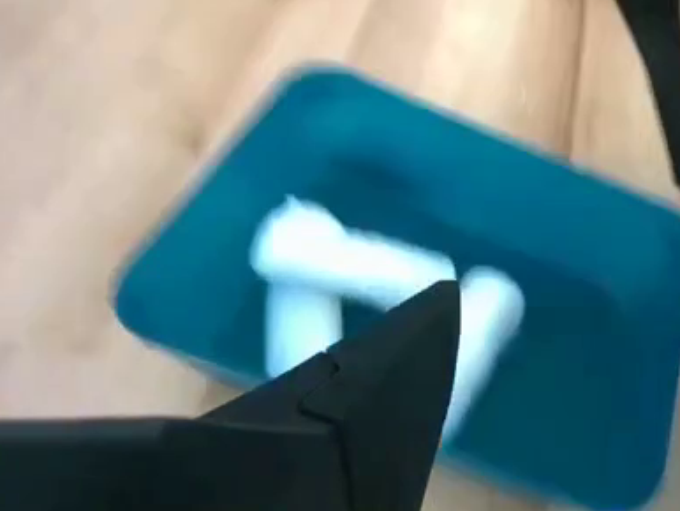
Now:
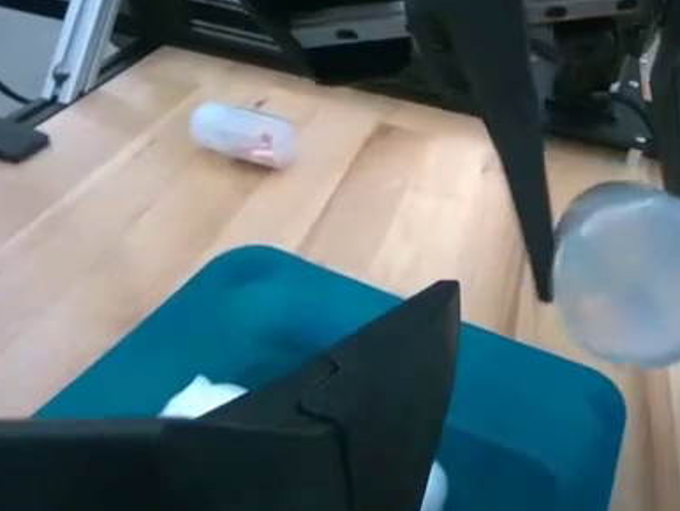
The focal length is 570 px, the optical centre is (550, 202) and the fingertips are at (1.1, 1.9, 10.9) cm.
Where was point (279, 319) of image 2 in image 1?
[351, 142]
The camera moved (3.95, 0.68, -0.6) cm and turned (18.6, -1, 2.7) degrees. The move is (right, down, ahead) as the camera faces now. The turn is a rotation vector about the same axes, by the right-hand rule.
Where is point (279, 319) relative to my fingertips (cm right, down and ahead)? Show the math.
Match in image 1: (351, 142)
Lens distortion: small
Without the rotation = (351, 142) rotated by (-18.6, 1, -2.7) degrees = (360, 339)
Parallax in x = 360 − 279 = 81 px
Pixels from centre = 360 − 550 = -190 px
Depth = (focal length × move right − pixels from centre × move ahead) ÷ parallax = (570 × 3.95 − (-190) × (-0.6)) ÷ 81 = (2251.5 − 114) ÷ 81 = 2137.5 ÷ 81 = 26.4 cm
Right of the camera ≈ -12.7 cm
Down from the camera ≈ 5.5 cm
From the fingertips = (right, down, depth) − fingertips = (-12.7, 5.5, 26.4) − (1.1, 1.9, 10.9) = (-13.8, 3.6, 15.5) cm
Would the fingertips close on that exact spot? no
